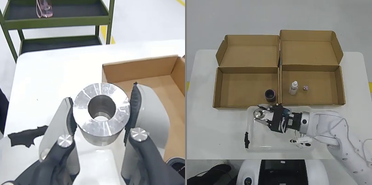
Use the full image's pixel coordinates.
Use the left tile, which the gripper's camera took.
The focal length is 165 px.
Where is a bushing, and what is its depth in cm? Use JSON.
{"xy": [101, 126], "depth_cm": 10.5}
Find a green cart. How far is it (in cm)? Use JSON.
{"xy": [77, 21], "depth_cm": 97.9}
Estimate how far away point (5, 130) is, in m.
0.35
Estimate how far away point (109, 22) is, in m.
1.03
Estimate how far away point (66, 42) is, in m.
1.28
